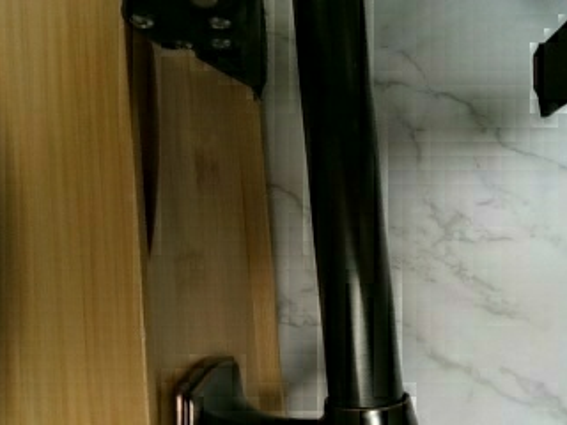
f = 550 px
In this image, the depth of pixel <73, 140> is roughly 12.9 cm.
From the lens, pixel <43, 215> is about 12.9 cm away.
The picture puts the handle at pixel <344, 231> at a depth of 15.6 cm.
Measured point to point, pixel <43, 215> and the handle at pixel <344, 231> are 7.8 cm apart.
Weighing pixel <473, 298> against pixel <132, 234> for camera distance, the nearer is pixel <132, 234>.
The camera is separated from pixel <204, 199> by 18.4 cm.
